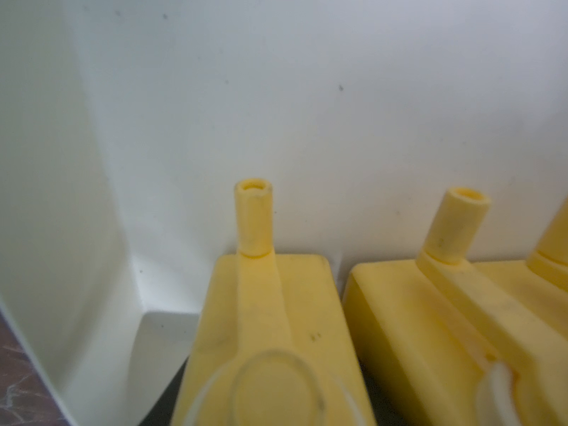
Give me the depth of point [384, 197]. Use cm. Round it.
around 10 centimeters
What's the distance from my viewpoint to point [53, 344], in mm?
around 68 millimeters
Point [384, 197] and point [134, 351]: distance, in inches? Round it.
around 5 inches
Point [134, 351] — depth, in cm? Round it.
around 11 centimeters
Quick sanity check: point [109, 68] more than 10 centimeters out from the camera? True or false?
false
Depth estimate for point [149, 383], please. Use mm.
around 106 millimeters
